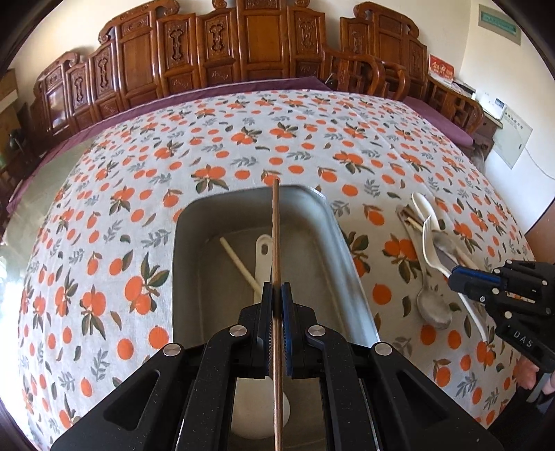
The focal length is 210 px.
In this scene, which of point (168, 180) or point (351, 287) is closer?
point (351, 287)

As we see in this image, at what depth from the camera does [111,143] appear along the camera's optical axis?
1.180 ft

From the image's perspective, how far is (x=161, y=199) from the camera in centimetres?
24.3

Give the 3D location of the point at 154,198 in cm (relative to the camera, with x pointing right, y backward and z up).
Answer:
(-16.0, -24.4, 5.0)

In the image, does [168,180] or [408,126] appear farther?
[408,126]

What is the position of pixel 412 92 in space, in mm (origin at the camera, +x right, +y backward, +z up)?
(936, -1003, 992)

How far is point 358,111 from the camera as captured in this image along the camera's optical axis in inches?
16.71

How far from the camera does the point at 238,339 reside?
0.075 m

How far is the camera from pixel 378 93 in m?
0.587

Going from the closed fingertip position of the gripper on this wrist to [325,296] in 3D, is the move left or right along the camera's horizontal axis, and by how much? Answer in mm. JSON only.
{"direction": "right", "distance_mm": 42}

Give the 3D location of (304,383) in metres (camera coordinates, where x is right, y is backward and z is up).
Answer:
(0.021, -0.135, -0.114)

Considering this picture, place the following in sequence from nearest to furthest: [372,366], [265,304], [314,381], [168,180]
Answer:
[372,366], [265,304], [314,381], [168,180]

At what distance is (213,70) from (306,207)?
1.130m

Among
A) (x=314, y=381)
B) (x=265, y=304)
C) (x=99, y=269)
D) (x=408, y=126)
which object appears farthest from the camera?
(x=408, y=126)

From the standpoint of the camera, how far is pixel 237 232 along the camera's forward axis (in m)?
0.207

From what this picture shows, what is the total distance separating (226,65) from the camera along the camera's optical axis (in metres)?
0.831

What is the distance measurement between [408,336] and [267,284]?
14.4 cm

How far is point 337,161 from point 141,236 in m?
0.280

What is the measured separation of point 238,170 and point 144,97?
1.125 m

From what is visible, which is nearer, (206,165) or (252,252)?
(252,252)

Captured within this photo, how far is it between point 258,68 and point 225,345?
1238 millimetres

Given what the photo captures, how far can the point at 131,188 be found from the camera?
10.15 inches

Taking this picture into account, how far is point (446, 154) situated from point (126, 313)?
0.628 metres

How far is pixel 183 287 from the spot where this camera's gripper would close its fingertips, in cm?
6.8

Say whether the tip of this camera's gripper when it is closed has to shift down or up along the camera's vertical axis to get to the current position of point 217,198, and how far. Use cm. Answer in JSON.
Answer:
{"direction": "up", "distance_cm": 6.6}

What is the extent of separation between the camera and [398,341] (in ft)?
0.493

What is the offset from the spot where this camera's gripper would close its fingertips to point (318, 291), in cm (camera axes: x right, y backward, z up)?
(3.6, -4.9, -1.3)
